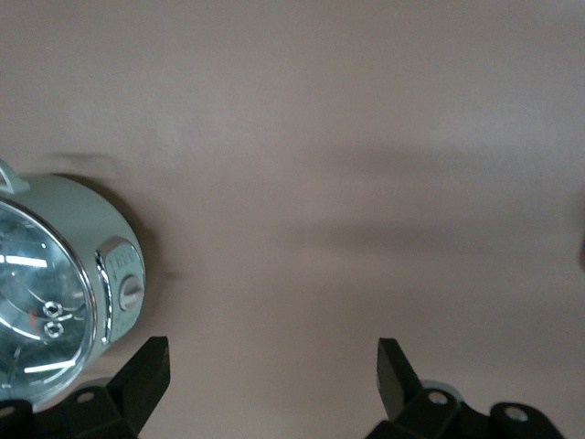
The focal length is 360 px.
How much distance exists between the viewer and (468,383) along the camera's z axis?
1.708 feet

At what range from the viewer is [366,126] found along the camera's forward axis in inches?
17.57

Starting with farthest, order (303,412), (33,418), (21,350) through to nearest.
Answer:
(303,412), (21,350), (33,418)

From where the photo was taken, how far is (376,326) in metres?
0.504

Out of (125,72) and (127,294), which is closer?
(127,294)

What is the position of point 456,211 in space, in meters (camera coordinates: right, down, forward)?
(0.213, -0.016, 0.467)

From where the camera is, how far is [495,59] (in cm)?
42.7

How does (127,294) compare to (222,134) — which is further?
(222,134)

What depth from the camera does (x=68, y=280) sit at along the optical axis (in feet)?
1.358

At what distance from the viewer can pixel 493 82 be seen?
0.432 m

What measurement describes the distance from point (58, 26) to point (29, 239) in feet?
0.853

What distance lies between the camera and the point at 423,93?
43.7 centimetres

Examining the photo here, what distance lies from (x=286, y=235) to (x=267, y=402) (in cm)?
26.3

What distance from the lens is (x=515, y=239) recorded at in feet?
1.553

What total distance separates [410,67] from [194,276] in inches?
15.45

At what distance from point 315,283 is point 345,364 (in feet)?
0.437

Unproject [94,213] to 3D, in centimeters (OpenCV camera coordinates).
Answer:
(-23.2, -1.1, 40.7)
